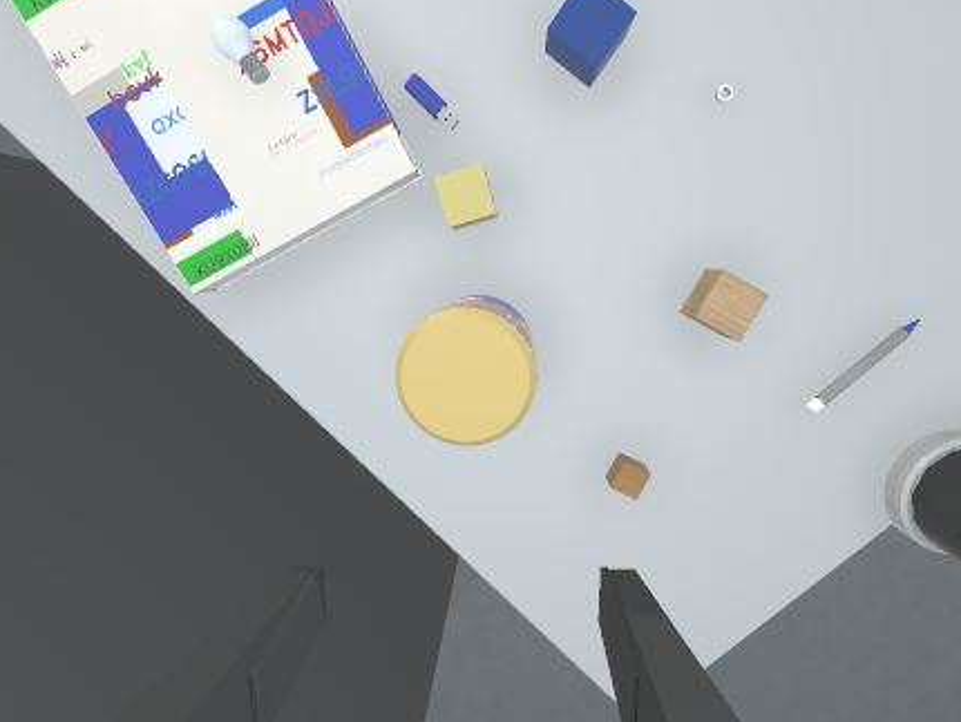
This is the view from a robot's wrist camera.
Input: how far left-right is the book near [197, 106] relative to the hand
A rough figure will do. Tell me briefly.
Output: Taken left-right from the claw, the book near [197, 106] is located 18 cm left.
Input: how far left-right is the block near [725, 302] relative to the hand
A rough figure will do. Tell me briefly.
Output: Taken left-right from the claw, the block near [725, 302] is located 14 cm right.
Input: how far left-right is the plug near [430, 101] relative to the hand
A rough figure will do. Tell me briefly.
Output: Taken left-right from the claw, the plug near [430, 101] is located 4 cm left.
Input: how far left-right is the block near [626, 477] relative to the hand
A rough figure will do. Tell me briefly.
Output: Taken left-right from the claw, the block near [626, 477] is located 9 cm right.
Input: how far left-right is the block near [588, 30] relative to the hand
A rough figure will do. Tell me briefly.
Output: Taken left-right from the claw, the block near [588, 30] is located 5 cm right.
